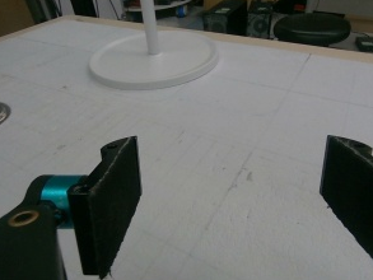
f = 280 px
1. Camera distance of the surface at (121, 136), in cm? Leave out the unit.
30.9
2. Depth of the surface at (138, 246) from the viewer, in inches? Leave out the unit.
8.0
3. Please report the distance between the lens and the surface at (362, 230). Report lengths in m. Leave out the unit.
0.078
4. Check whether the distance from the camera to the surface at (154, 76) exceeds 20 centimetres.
Yes
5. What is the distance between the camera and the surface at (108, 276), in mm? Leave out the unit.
189
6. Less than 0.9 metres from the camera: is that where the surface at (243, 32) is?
No
